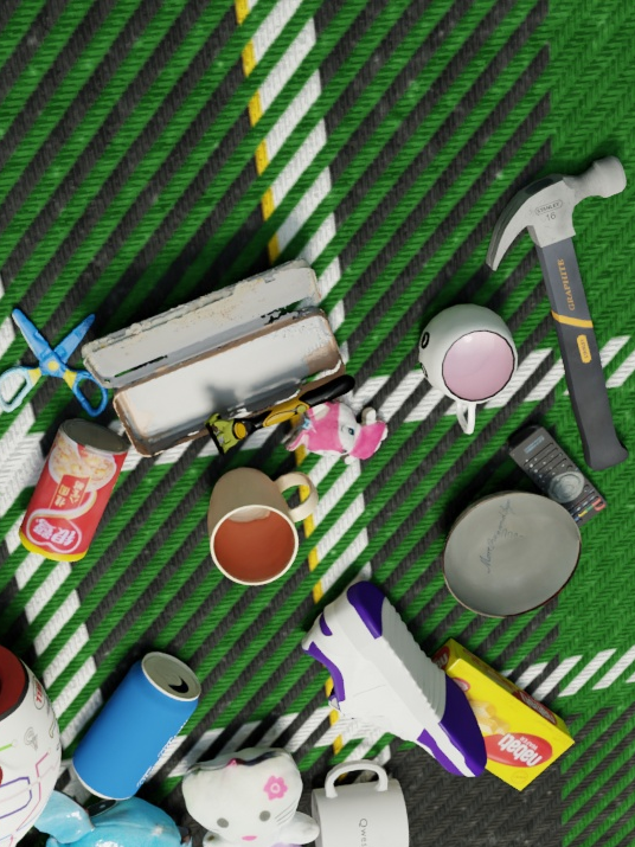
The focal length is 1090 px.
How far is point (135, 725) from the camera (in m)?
1.092
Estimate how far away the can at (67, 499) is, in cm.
101.7
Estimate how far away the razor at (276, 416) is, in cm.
101.2
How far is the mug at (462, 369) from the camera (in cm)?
103.4
